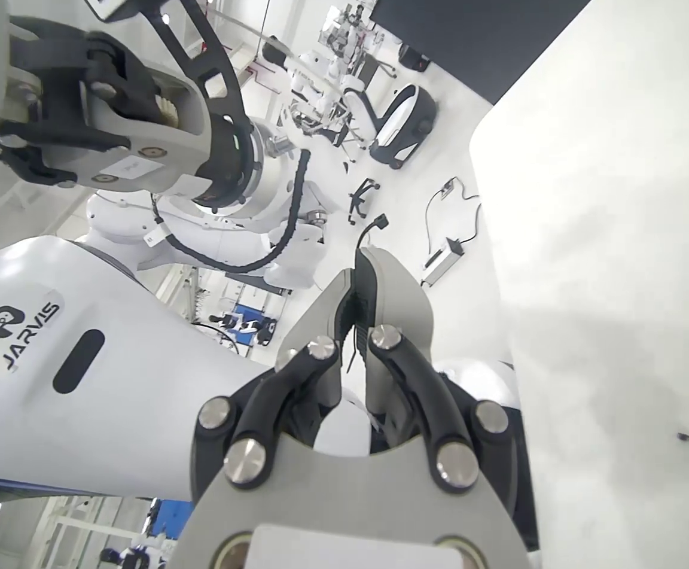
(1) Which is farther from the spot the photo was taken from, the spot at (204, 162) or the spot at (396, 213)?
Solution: Comparing the spot at (204, 162) with the spot at (396, 213), the object at greater depth is the spot at (396, 213).
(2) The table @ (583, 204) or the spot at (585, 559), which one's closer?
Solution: Of the table @ (583, 204) and the spot at (585, 559), the one nearer the lens is the spot at (585, 559).
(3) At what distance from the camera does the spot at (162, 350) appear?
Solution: The scene depth at the spot at (162, 350) is 36.3cm.
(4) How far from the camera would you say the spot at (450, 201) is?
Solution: The estimated depth of the spot at (450, 201) from the camera is 172.0cm.
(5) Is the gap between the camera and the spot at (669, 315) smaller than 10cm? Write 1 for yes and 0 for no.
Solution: 0
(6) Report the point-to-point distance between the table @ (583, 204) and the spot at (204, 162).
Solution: Straight-line distance, the table @ (583, 204) to the spot at (204, 162): 34.0cm.
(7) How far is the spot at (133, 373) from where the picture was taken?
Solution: Relative to the camera, the spot at (133, 373) sits at a depth of 32.9cm.
